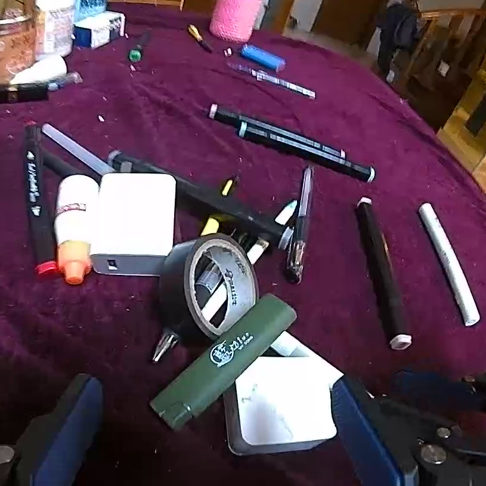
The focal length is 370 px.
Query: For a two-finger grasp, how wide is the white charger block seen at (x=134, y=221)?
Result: 4.5 cm
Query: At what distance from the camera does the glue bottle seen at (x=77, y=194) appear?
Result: 20.5 cm
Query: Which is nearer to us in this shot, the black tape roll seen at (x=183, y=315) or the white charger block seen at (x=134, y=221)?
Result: The black tape roll
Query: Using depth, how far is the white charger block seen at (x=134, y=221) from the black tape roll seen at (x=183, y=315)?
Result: 6.4 cm
